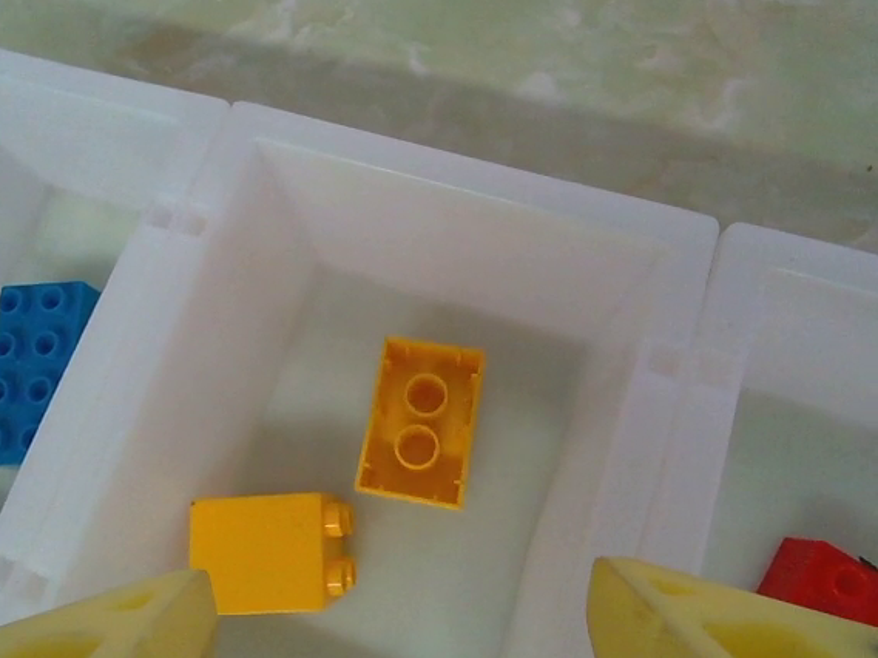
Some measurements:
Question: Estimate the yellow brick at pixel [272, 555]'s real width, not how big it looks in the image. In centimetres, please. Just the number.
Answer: 3.1

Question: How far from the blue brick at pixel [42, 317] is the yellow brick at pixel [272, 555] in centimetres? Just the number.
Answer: 11.9

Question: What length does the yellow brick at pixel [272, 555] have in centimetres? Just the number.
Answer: 4.4

